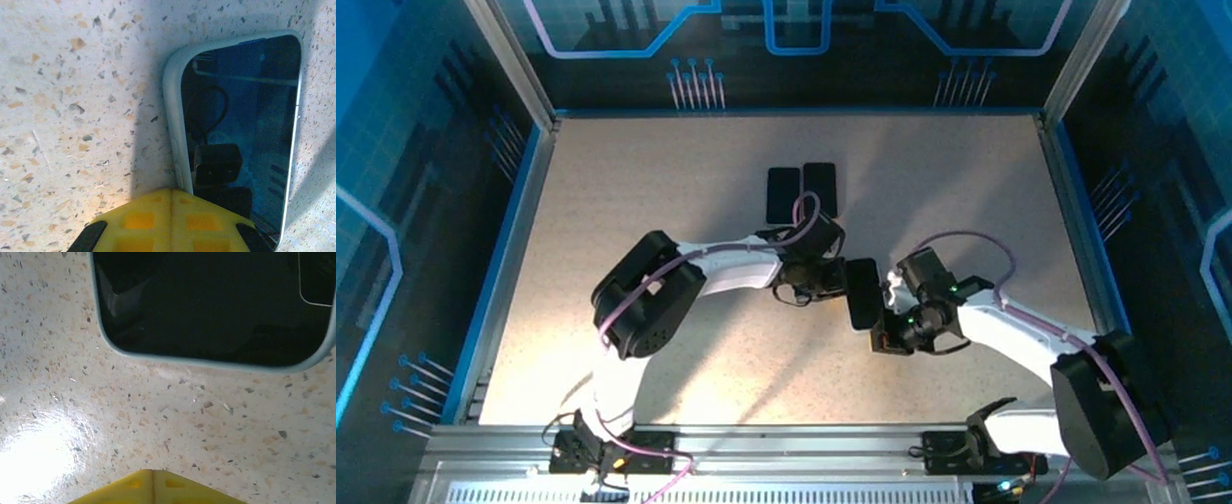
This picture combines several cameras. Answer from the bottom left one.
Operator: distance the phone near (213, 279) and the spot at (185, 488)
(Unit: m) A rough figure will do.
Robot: 0.06 meters
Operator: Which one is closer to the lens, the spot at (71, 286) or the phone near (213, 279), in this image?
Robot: The phone near (213, 279)
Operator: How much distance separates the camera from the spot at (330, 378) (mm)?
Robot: 80 millimeters
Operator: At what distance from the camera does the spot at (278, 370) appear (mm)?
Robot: 84 millimeters
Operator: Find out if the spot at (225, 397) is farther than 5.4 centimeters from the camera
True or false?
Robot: True
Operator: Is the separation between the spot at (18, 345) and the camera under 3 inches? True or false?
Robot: False
